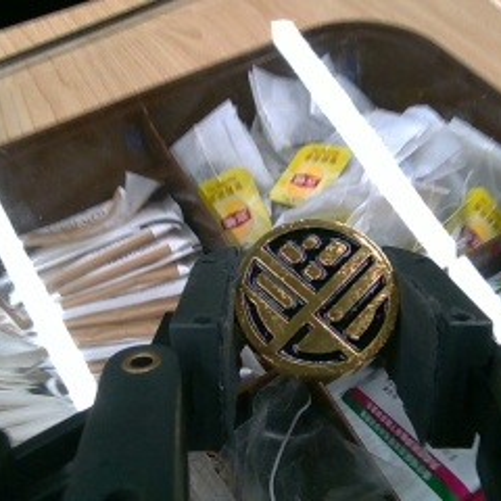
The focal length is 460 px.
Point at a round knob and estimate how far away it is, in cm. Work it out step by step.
Location: (316, 299)
Opposite edges: (301, 375), (334, 224)
Size in pixels = sqrt((334 - 301)^2 + (375 - 224)^2) = 155 px
Physical size: about 3.2 cm
Depth = focal length * physical size / size in pixels = 460 * 3.2 / 155 = 9.5 cm
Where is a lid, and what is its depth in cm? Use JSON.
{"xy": [372, 134], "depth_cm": 18.5}
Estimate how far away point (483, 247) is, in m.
0.160
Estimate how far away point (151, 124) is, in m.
0.189
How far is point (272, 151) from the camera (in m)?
0.195
